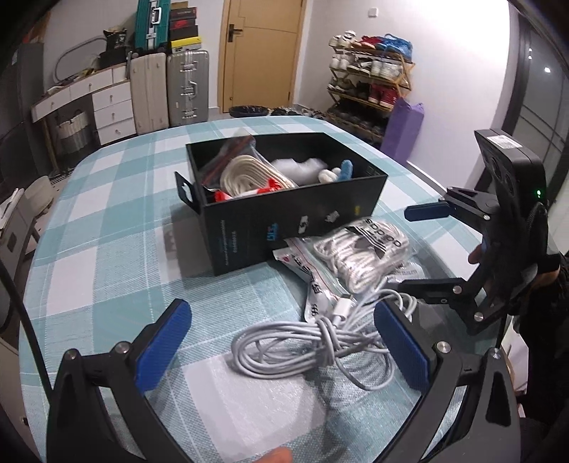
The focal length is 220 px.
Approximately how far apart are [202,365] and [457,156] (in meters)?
1.636

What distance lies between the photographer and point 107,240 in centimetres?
18.6

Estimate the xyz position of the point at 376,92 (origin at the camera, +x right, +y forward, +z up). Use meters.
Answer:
(0.658, 1.192, 1.016)

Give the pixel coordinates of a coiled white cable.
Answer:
(313,349)

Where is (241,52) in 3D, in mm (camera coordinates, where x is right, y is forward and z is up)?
(-439, 1638, 1923)

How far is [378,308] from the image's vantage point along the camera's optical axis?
10.3cm

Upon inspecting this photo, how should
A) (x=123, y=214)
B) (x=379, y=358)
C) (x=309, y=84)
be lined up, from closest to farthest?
(x=379, y=358) → (x=123, y=214) → (x=309, y=84)

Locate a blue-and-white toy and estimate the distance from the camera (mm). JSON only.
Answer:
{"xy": [338, 173], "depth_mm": 237}

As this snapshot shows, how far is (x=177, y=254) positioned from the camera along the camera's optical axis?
0.189 meters

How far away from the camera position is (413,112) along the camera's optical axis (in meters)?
1.046

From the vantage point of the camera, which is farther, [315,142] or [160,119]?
[160,119]

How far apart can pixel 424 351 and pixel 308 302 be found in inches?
4.20

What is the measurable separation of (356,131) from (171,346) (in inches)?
72.77

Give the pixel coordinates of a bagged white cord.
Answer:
[248, 176]

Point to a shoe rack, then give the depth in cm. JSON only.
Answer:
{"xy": [370, 78], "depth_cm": 118.6}

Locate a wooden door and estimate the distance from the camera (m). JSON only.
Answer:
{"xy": [263, 53], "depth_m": 1.745}

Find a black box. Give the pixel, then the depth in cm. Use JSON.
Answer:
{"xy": [292, 213], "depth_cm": 16.9}

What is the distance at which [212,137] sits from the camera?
0.407m

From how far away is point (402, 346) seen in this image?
0.073m

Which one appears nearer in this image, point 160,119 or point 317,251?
point 317,251

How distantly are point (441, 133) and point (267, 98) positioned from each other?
193.0cm

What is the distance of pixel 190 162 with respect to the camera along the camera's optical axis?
0.176 meters

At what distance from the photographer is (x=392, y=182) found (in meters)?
0.352
